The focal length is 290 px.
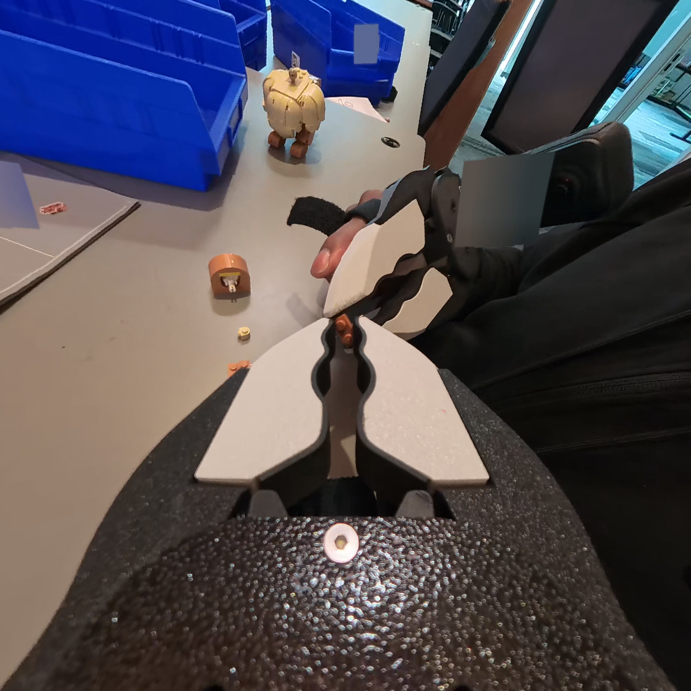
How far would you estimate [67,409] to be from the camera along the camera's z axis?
185 millimetres

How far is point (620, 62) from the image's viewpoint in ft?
1.762

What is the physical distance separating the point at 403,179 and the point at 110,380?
0.763 feet

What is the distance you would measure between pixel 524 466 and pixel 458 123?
1.802 m

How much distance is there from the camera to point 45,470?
16.7 cm

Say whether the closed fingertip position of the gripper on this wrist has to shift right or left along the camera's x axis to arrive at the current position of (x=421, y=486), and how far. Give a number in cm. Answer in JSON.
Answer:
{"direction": "right", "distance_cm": 1.7}

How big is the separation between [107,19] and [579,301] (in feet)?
1.913

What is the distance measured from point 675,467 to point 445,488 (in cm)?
15.9

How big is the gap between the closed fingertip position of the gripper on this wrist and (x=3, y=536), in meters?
0.207

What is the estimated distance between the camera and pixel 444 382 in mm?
90

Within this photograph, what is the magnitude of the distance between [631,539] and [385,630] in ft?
0.570

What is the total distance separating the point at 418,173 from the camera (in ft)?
0.578

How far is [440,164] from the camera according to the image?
1.552 meters

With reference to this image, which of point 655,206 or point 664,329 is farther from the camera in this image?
point 655,206

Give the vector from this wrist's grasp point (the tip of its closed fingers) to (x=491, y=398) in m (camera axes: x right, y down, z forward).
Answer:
(0.115, 0.053, 0.085)

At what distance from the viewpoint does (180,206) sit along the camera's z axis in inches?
11.95

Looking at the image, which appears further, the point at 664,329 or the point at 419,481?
the point at 664,329

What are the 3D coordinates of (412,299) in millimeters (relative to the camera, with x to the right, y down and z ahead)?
(39, -27, 169)

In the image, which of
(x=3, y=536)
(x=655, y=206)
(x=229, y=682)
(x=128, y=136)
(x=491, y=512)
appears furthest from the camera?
(x=128, y=136)

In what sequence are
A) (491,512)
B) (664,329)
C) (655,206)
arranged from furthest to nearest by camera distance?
(655,206)
(664,329)
(491,512)

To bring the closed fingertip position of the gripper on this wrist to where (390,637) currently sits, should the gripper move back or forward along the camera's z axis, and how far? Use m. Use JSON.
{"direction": "back", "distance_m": 0.103}

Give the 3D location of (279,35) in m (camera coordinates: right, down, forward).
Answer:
(-0.167, -0.783, 0.732)

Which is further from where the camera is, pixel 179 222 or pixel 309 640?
pixel 179 222

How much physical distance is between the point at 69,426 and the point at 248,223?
0.781 ft

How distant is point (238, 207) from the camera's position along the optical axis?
0.324m

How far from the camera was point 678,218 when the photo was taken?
8.13 inches

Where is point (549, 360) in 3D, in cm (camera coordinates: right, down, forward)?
(14.2, 1.0, 20.3)
